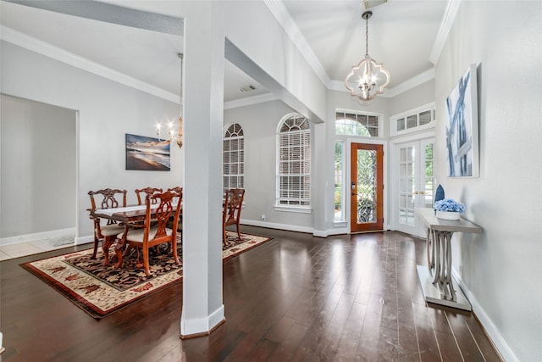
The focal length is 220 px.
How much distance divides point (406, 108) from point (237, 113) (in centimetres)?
409

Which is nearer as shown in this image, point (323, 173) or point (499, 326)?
point (499, 326)

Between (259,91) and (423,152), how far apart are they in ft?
12.7

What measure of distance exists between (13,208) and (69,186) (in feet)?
3.12

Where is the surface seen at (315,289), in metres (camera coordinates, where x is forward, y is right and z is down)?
(2.48, 0.49, 1.20)

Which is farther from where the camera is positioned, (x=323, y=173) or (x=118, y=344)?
(x=323, y=173)

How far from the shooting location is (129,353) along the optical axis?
1.55m

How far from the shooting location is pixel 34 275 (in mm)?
2762

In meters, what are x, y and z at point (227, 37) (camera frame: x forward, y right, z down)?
(1.96, -0.38, -1.25)

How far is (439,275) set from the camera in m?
2.46

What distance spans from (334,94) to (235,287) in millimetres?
4351

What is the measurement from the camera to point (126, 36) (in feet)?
11.1

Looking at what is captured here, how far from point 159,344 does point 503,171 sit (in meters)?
2.80

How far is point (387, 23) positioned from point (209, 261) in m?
3.72

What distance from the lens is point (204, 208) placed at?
1.74 meters

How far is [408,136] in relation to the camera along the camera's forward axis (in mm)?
4852

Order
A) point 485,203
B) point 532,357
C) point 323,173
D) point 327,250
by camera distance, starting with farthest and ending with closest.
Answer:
1. point 323,173
2. point 327,250
3. point 485,203
4. point 532,357

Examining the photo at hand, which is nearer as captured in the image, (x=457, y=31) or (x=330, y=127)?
(x=457, y=31)

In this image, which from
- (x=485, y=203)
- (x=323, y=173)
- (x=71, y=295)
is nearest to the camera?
(x=485, y=203)

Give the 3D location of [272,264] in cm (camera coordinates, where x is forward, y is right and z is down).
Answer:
(319, 2, 119)

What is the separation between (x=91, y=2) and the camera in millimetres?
1595

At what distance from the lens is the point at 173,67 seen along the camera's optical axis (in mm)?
4336

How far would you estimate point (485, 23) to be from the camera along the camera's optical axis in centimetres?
191
